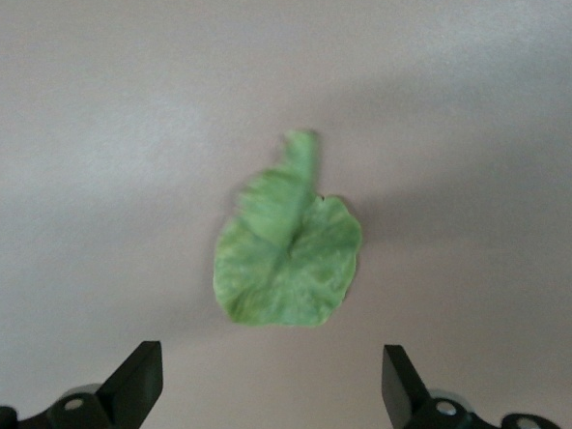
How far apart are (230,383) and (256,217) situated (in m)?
0.143

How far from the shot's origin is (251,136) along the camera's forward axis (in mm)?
260

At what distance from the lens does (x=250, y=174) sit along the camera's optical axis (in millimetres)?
267

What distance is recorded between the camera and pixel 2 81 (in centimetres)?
25.9

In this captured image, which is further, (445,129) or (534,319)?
(534,319)

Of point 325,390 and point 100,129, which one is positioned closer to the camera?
point 100,129

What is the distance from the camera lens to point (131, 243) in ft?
0.925

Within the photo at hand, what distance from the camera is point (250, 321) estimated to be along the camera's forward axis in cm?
29.0

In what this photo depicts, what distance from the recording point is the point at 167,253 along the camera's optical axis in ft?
0.927

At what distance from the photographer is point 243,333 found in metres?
0.296

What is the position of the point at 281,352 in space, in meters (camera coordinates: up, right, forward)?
(-0.110, -0.003, 0.298)

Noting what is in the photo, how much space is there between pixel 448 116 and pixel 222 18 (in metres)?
0.163

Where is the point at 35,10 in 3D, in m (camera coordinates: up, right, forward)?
(0.132, -0.162, 0.248)

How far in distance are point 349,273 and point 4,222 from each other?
10.22 inches

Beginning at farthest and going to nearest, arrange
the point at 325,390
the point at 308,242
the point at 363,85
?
the point at 325,390, the point at 308,242, the point at 363,85

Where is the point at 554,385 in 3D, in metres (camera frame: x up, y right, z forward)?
(-0.140, 0.220, 0.295)

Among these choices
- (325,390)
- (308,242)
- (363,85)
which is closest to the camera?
(363,85)

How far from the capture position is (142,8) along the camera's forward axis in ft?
0.802

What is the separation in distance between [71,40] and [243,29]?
113 millimetres

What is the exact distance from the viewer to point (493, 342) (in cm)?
28.9

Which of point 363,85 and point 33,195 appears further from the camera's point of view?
point 33,195

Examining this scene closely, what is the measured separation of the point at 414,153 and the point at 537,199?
9.7 centimetres
